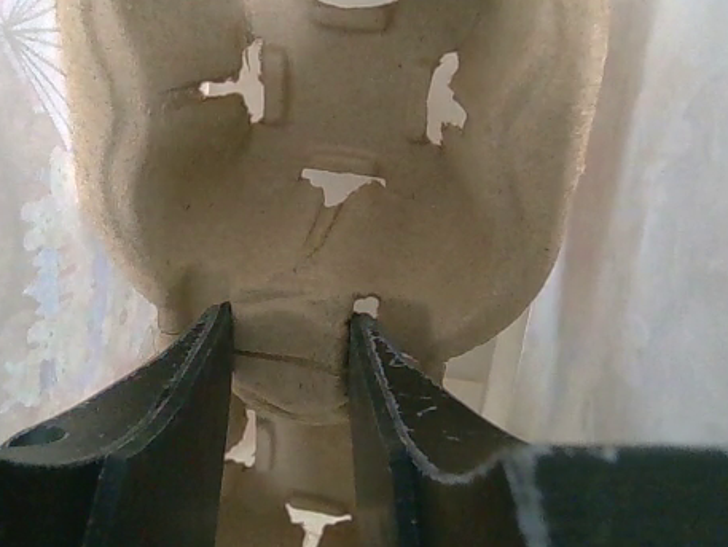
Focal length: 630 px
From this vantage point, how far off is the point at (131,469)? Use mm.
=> About 67 mm.
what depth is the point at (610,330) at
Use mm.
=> Depth: 207 mm.
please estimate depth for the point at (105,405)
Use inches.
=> 3.4 in or so.
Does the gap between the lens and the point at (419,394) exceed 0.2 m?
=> No
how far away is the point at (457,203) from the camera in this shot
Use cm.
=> Somewhere near 14.2 cm.
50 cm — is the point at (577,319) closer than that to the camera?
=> Yes
